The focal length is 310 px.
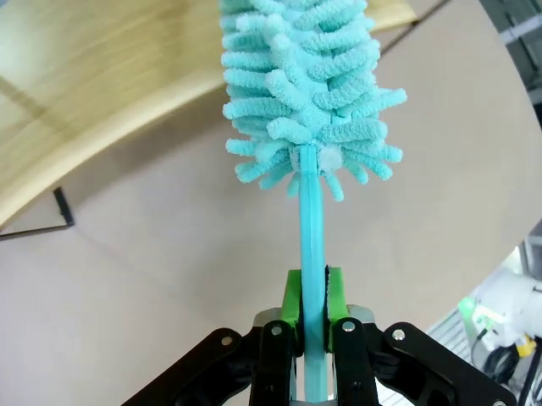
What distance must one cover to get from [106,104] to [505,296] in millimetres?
733

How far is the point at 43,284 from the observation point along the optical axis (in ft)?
1.016

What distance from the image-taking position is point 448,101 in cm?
39.6

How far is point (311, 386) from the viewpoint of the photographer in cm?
11.4

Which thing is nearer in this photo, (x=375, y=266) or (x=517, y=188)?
(x=375, y=266)

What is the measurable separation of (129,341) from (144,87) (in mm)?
305

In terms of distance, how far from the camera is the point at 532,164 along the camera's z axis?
43.6cm

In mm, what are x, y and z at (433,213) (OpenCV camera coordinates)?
(227, 8, 393)

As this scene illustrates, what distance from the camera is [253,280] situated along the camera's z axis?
1.162ft

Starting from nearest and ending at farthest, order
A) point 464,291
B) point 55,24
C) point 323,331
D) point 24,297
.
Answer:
1. point 323,331
2. point 55,24
3. point 24,297
4. point 464,291

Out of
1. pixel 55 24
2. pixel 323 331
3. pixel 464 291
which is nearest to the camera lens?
pixel 323 331

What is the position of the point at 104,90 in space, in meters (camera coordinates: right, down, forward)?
(-0.108, -0.076, 0.169)

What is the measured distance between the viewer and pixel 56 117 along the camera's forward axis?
0.536ft

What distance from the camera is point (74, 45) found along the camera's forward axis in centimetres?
16.4

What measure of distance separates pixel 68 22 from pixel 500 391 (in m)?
0.309

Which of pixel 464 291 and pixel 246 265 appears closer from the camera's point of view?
pixel 246 265

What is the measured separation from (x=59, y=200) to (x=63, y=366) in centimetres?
22.9

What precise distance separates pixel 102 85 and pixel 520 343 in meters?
0.949

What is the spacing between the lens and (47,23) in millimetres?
157

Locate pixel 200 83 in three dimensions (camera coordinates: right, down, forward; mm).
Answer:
(-45, -78, 179)

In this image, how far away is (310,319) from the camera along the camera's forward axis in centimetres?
12.1

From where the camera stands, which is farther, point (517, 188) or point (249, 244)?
point (517, 188)

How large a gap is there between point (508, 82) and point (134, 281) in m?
0.696
